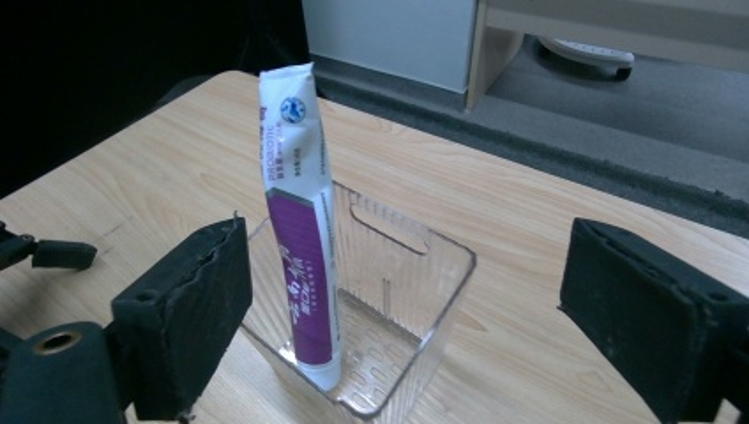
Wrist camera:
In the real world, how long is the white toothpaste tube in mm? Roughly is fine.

192 millimetres.

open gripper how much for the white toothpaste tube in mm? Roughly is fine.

32 millimetres.

